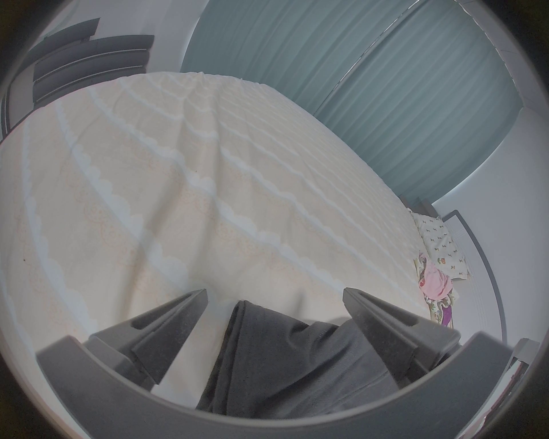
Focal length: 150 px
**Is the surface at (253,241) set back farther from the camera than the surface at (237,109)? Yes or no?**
No

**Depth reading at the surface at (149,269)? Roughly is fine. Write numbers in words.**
Nine centimetres

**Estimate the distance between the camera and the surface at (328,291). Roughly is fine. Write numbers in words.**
Sixteen centimetres

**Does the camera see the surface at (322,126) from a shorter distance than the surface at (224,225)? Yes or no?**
No

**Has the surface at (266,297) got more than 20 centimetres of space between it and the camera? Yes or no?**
No

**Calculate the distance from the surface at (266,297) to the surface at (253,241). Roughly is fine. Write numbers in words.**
Six centimetres

